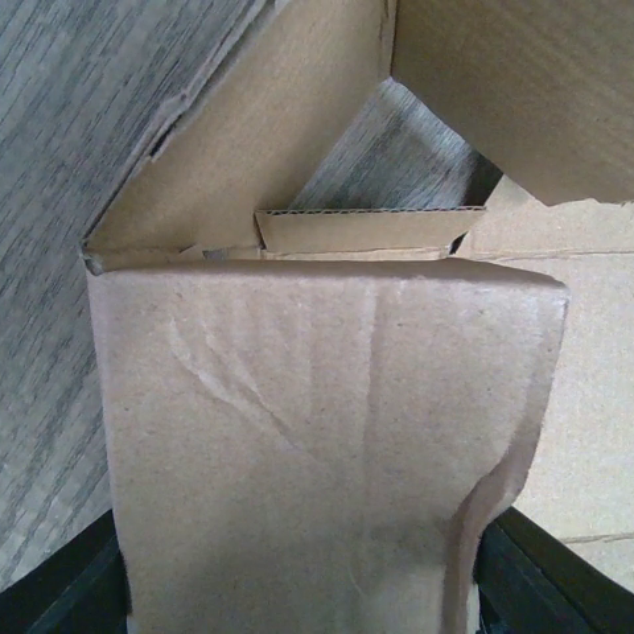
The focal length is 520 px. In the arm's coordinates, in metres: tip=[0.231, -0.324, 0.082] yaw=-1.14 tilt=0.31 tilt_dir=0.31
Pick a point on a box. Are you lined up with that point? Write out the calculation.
Box: pixel (245, 492)
Where the gripper would land: (311, 510)
Offset right in the image ≈ -0.010 m
Offset up in the image ≈ 0.017 m
Image right, in the arm's axes = (cos(yaw), sin(yaw)) = (cos(-1.14), sin(-1.14)) = (0.418, -0.909)
Image up, in the arm's axes = (-sin(yaw), cos(yaw)) = (0.909, 0.418)
Move = offset right × image right + offset up × image up = -0.010 × (0.418, -0.909) + 0.017 × (0.909, 0.418) = (0.011, 0.016) m
Goal = tip + move = (0.231, -0.324) + (0.011, 0.016) = (0.242, -0.308) m
Distance to move = √(0.011² + 0.016²) = 0.019 m
Lined up (within 0.02 m)? 0.019 < 0.02, so yes
